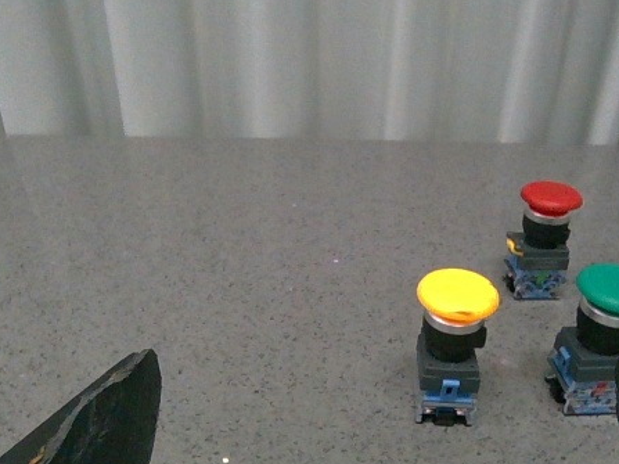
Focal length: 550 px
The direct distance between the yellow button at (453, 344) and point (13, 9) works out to 651 mm.
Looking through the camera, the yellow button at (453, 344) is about 265 mm away.
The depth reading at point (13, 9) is 656 mm.
